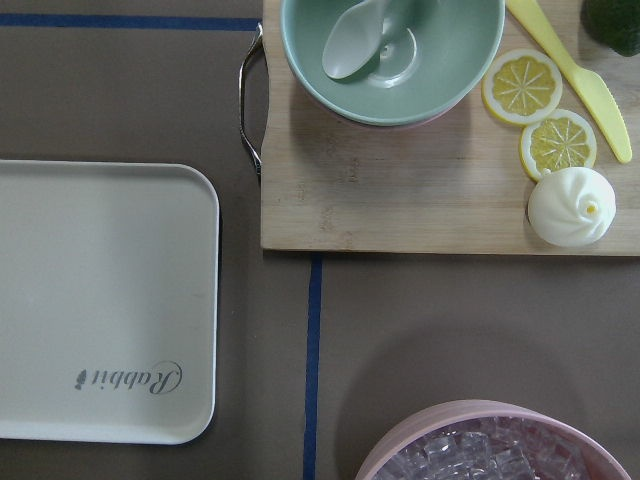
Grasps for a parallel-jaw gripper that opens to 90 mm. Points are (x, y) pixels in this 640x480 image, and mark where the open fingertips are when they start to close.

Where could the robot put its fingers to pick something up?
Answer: [[561, 156], [566, 260]]

